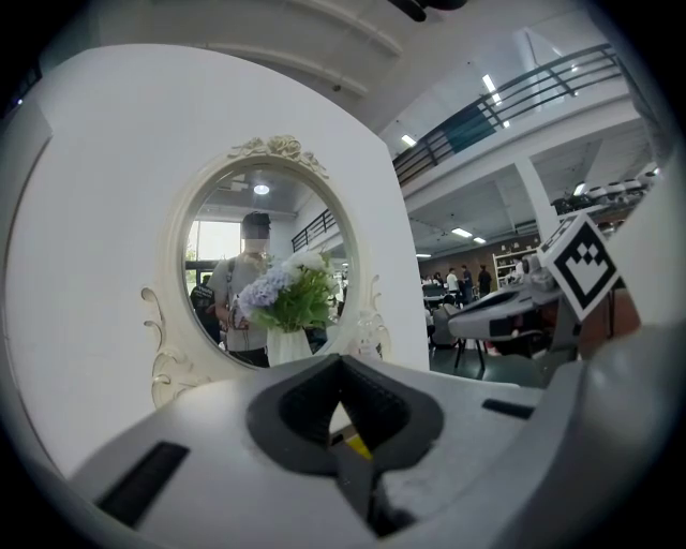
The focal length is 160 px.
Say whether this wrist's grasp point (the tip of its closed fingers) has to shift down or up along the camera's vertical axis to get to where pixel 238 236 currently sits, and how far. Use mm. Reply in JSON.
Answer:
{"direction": "up", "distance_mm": 150}

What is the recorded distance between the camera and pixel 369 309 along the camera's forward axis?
0.496m

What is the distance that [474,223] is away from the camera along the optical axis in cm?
369.3

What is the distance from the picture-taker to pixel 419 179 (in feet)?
7.907

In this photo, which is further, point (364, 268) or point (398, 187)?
point (398, 187)

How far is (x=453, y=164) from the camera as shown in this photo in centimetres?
185.9

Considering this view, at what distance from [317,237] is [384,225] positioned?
1.017ft

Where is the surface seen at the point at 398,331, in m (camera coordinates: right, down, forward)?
(0.222, 0.220, 0.586)

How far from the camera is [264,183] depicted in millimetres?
415

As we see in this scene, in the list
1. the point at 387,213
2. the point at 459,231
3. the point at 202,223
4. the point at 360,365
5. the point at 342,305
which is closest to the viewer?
the point at 360,365

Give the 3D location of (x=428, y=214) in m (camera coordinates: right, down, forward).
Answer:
(1.899, -1.304, 3.148)

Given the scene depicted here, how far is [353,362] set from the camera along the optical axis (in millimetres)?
94

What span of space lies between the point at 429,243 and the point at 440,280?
1281mm

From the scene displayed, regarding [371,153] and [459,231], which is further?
[459,231]

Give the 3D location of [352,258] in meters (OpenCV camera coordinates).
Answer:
(0.037, -0.052, 0.519)

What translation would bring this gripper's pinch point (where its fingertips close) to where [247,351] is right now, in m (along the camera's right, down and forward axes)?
(-0.219, 0.119, 0.206)

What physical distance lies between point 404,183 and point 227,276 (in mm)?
3452

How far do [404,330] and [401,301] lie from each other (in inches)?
4.74

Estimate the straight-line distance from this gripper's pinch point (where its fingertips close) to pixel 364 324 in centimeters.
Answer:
30.3

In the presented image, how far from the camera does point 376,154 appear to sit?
763 mm

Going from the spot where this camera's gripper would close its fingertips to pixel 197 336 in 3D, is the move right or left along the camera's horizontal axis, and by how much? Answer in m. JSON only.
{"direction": "left", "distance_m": 0.285}

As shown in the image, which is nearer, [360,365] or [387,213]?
[360,365]

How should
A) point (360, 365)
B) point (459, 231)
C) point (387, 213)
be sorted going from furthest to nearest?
point (459, 231), point (387, 213), point (360, 365)

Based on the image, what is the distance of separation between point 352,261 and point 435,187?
106.75 inches

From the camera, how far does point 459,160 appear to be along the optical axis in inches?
69.82

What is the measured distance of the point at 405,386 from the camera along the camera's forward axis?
0.064 meters

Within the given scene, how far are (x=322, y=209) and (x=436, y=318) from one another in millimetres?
2532
